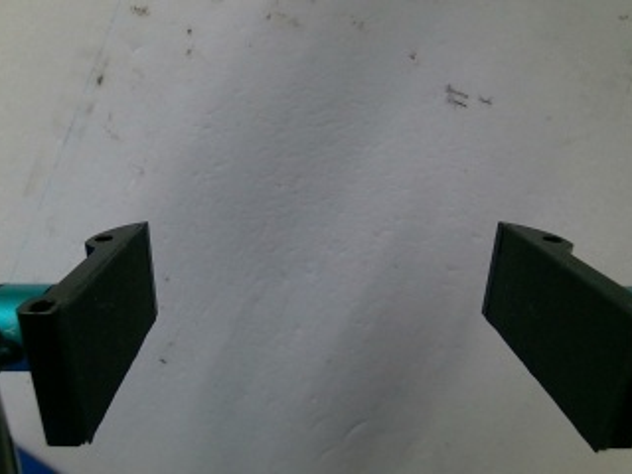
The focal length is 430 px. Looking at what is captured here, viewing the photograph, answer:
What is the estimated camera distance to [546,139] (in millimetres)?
150

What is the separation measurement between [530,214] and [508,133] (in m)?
0.029

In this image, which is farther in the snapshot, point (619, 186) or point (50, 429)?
point (619, 186)

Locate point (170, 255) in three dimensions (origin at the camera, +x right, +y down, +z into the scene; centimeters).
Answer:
(-5.7, 0.7, 16.4)

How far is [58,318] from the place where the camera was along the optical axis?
0.202 feet

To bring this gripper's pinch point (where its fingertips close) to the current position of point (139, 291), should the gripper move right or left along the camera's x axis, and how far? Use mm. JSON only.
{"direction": "left", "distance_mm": 40}

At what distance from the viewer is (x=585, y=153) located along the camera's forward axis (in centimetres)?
14.9

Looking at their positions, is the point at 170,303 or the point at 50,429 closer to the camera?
the point at 50,429

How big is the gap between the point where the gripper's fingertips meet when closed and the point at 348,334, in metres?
0.052

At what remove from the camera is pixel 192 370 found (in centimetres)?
16.2

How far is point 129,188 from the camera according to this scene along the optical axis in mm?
166

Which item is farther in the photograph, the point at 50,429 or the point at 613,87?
the point at 613,87

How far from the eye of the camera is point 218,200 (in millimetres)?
162

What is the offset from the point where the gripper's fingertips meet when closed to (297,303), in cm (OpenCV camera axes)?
(-0.8, 1.7, 4.4)

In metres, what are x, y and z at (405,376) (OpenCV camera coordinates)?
(0.031, 0.049, 0.154)

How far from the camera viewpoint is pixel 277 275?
159 millimetres

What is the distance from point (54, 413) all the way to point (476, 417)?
0.134 metres

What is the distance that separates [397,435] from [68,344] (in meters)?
0.125

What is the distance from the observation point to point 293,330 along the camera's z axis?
0.158 m

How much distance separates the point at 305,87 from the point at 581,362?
0.123 meters

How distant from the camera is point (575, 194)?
5.87 inches

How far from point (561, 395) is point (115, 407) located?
0.156 m

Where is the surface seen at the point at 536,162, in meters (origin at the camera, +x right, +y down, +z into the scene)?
(0.074, -0.025, 0.150)

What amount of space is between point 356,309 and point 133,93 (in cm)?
12.1

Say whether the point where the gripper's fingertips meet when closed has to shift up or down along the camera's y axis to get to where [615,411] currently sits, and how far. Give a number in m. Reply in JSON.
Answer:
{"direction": "down", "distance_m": 0.020}
